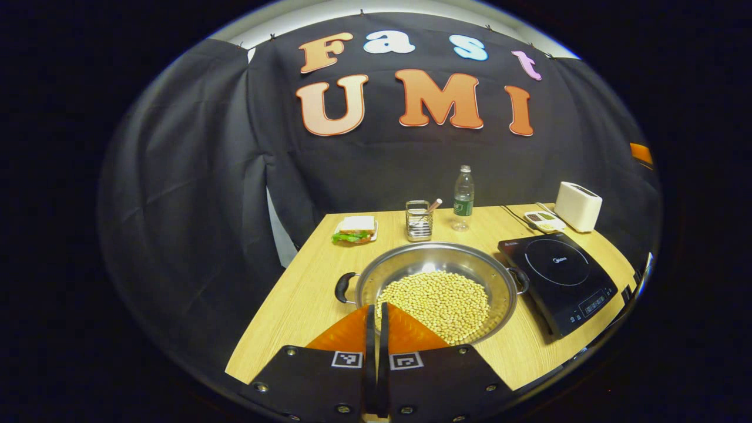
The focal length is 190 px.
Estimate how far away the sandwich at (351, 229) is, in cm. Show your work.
True size ≈ 11.2 cm
Edge pixels: (338, 229), (375, 229)
Size in pixels = 375 − 338 = 37 px
Depth = focal length × true size ÷ size in pixels = 190 × 11.2 ÷ 37 = 57.5 cm
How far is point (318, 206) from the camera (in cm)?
94.9
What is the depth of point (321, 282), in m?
0.402
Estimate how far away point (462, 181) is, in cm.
52.4
